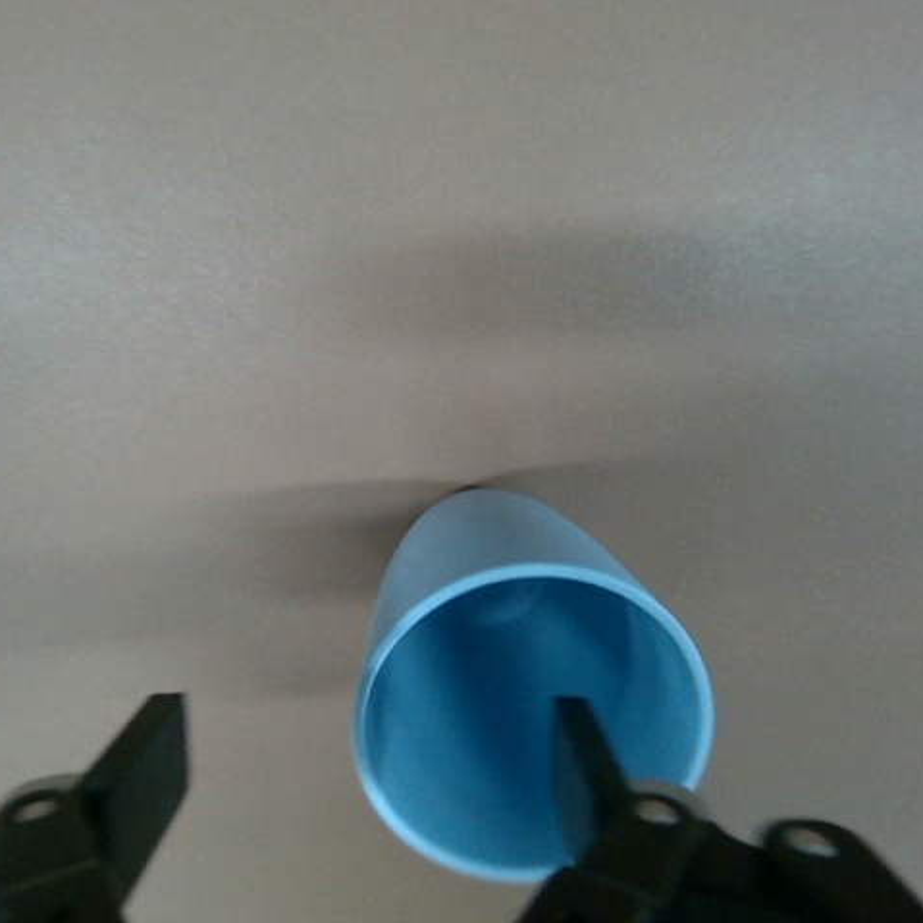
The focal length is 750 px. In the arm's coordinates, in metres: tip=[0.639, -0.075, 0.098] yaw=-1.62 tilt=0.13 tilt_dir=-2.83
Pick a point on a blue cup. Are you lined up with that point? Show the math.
Blue cup: at (505, 609)
Where the gripper would land: (367, 751)
Gap right in the image: about 0.045 m
Gap up in the image: about -0.006 m, after correcting for the viewing angle (in raw pixels, the point is above the landing spot)
Image right, in the arm's axes = (cos(yaw), sin(yaw)) = (cos(-1.62), sin(-1.62)) = (-0.049, -0.999)
Image up, in the arm's axes = (-sin(yaw), cos(yaw)) = (0.999, -0.049)
Move = gap right * image right + gap up * image up = 0.045 * (-0.049, -0.999) + (-0.006) * (0.999, -0.049) = (-0.008, -0.045) m
Target = tip + move = (0.639, -0.075) + (-0.008, -0.045) = (0.631, -0.120) m
Length of the move = sqrt((-0.008)^2 + (-0.045)^2) = 0.046 m
Lined up (within 0.02 m)? 0.046 >= 0.02, so no
